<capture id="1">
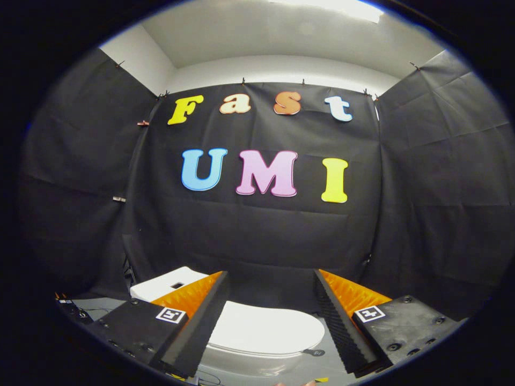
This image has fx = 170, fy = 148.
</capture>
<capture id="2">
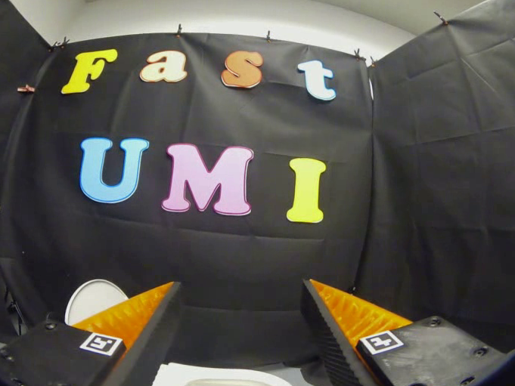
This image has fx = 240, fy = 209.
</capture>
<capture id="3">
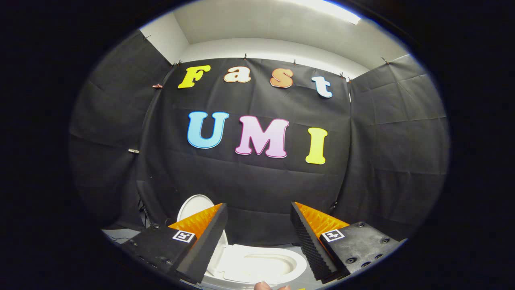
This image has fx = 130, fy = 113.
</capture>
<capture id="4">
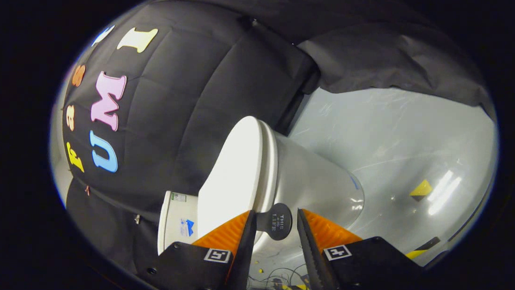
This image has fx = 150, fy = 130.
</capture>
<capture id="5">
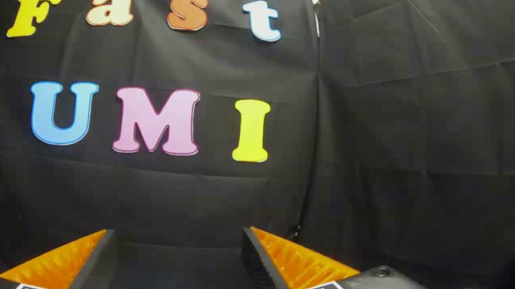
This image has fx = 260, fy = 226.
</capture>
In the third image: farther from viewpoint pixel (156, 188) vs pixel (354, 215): Pixel (156, 188).
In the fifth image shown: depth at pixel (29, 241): 82.2 cm.
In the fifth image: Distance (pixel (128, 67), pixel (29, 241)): 115.7 cm.
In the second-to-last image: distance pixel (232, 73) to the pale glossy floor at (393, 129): 82.6 cm.
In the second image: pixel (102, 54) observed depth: 90.8 cm.
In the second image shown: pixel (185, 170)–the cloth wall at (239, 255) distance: 46.9 cm.
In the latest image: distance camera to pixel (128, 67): 98.4 cm.
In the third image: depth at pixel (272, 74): 99.3 cm.
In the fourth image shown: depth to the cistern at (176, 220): 46.4 cm.
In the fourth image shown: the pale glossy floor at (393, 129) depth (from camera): 31.8 cm.
